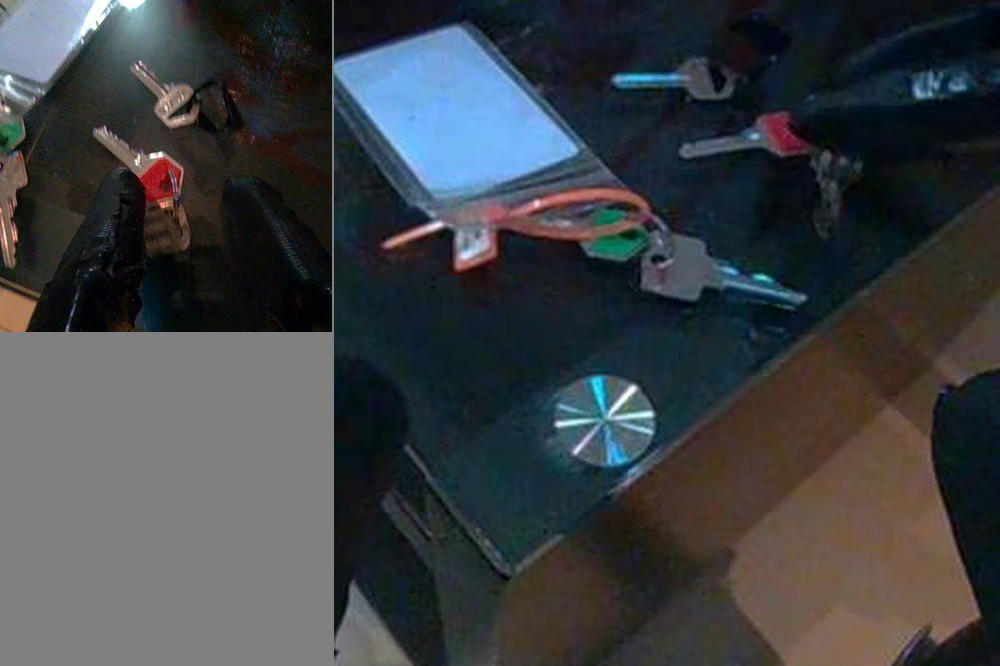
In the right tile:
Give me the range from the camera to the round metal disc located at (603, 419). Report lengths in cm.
26.1 cm.
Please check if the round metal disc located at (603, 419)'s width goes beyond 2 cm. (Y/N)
Y.
